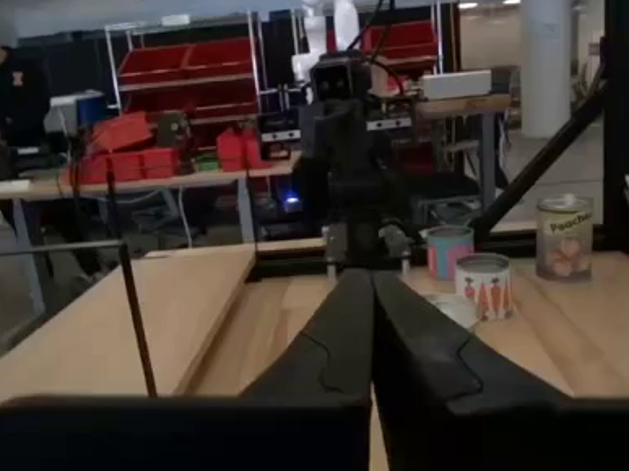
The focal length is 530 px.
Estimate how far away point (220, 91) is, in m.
3.913
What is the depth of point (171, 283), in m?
0.664
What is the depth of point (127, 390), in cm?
42.7
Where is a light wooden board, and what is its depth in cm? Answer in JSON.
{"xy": [75, 358], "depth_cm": 49.1}
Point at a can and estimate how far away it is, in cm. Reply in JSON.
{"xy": [563, 211], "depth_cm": 64.6}
